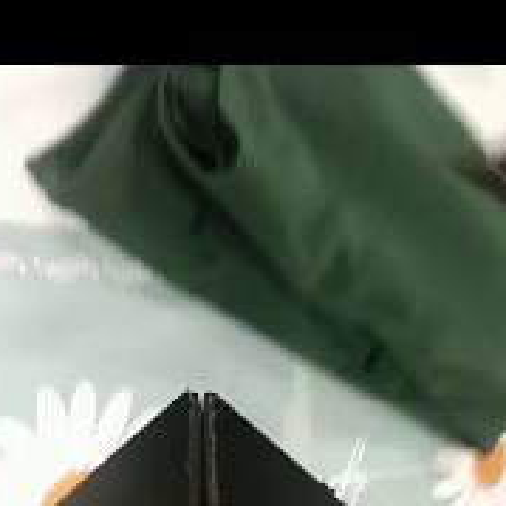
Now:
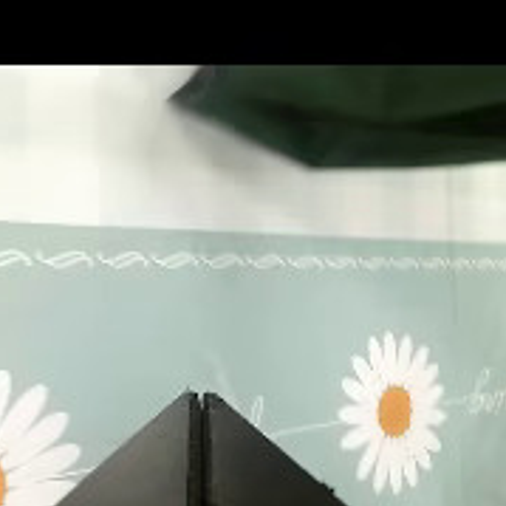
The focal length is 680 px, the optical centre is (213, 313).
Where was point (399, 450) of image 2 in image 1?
[489, 502]
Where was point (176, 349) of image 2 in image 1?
[286, 385]
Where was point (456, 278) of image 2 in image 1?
out of view
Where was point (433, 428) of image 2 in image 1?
out of view
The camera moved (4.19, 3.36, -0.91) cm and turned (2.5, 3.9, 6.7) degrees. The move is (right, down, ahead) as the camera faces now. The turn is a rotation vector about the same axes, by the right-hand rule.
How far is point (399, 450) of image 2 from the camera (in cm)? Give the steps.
Same point in image 1: (489, 502)
Lens distortion: small
Corrected for the turn = (489, 502) rotated by (-2.5, -3.9, -6.7) degrees = (461, 498)
Disparity in x = 461 - 399 = 62 px
Pixels from centre = 461 - 213 = 248 px
Depth = (focal length * move right - pixels from centre * move ahead) / disparity = (680 * 4.19 - 248 * (-0.91)) / 62 = (2849.2 - (-225.68)) / 62 = 3074.88 / 62 = 49.6 cm
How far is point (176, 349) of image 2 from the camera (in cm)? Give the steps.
Same point in image 1: (286, 385)
Lens distortion: small
Corrected for the turn = (286, 385) rotated by (-2.5, -3.9, -6.7) degrees = (249, 408)
Disparity in x = 249 - 176 = 73 px
Pixels from centre = 249 - 213 = 36 px
Depth = (focal length * move right - pixels from centre * move ahead) / disparity = (680 * 4.19 - 36 * (-0.91)) / 73 = (2849.2 - (-32.76)) / 73 = 2881.96 / 73 = 39.5 cm
